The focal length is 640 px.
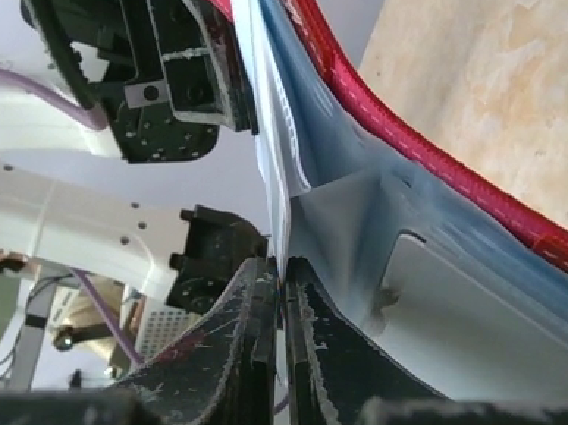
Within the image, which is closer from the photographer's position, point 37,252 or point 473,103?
point 473,103

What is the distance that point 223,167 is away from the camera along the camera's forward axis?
2.770ft

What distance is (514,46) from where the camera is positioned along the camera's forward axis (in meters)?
0.37

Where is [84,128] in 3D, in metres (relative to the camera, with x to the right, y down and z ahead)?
(-0.120, -0.051, 0.381)

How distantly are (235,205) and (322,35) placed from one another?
75.6 centimetres

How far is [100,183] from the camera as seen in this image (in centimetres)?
84.5

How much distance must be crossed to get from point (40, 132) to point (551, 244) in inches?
13.80

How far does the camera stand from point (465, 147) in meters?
0.40

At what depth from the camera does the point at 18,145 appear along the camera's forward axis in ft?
1.32

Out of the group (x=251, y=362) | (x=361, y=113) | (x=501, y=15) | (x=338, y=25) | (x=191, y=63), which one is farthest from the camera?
(x=338, y=25)

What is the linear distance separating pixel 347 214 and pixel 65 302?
2.613 feet

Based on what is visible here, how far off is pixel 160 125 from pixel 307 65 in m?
0.26

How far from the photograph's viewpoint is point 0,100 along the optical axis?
0.38 meters

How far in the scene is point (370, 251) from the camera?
140 mm

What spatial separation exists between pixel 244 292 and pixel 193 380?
1.49 inches

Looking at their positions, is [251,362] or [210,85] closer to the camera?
[251,362]

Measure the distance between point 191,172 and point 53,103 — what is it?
1.548 ft

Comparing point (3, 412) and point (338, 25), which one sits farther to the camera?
point (338, 25)

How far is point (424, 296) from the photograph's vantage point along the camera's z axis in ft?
0.44

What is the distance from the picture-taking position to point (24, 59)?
39.1 cm

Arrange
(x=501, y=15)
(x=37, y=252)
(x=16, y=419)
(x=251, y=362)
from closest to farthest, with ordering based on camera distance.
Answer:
(x=16, y=419)
(x=251, y=362)
(x=501, y=15)
(x=37, y=252)

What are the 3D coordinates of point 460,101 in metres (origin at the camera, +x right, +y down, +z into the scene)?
(0.119, -0.075, 0.424)

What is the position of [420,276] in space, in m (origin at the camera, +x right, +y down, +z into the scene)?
(0.028, 0.013, 0.133)
